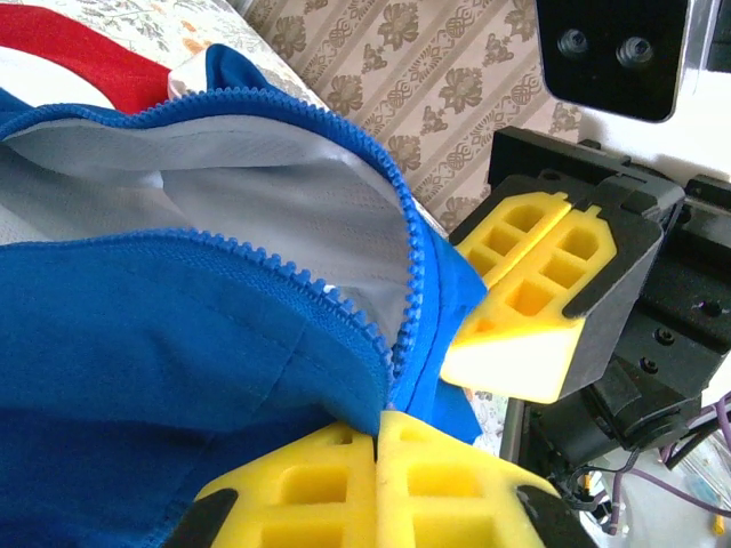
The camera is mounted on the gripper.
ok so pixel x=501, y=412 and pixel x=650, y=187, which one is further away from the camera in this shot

Pixel x=501, y=412 is the farther one.

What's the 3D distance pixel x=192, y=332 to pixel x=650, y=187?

Around 133 millimetres.

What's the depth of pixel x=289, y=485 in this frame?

That's 71 millimetres.

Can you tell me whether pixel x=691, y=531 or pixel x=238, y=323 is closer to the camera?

Pixel x=238, y=323 sits closer.

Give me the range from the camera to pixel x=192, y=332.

The depth is 84 millimetres.

